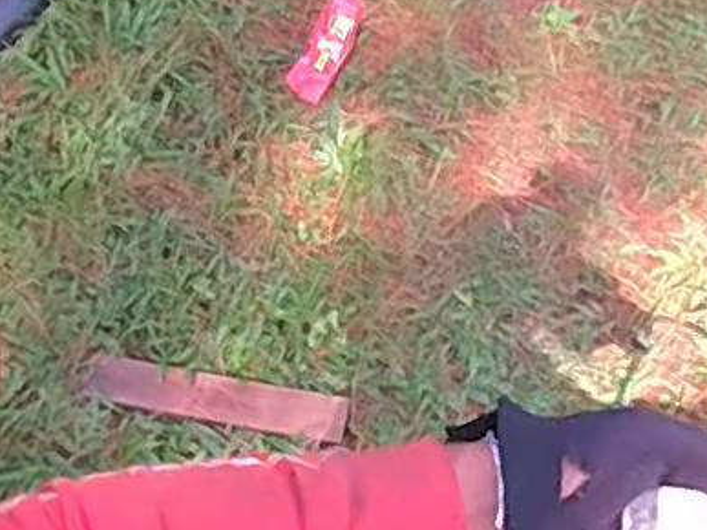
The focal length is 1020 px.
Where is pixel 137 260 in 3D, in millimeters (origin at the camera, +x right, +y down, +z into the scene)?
(-346, -7, 1613)

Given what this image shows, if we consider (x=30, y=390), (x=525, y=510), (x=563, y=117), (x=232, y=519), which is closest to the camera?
(x=232, y=519)

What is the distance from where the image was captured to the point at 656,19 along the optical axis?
5.868 feet

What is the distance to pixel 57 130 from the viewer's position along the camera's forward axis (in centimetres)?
171.9

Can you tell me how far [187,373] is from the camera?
5.079 feet

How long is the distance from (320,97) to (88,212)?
1.412 feet

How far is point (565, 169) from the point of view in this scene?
1681 millimetres

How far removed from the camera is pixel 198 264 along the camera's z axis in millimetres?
1596

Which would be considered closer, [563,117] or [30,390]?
[30,390]

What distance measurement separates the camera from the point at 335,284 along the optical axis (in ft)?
5.21

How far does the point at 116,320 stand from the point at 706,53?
1.08m

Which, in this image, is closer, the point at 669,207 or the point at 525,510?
the point at 525,510

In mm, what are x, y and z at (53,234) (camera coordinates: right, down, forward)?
(-494, -50, 1650)

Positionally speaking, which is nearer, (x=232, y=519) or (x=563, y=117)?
(x=232, y=519)

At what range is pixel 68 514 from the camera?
404 millimetres

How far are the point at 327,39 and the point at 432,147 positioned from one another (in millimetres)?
268

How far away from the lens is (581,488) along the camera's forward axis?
47.9 centimetres

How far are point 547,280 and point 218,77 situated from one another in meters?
0.65

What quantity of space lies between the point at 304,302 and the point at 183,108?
16.33 inches

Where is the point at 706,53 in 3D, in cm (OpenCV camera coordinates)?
(59.3, -35.5, 176.3)

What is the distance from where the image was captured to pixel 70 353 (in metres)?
1.57

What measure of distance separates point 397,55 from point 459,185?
26.1 centimetres

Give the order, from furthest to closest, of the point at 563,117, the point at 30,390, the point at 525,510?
the point at 563,117 > the point at 30,390 > the point at 525,510
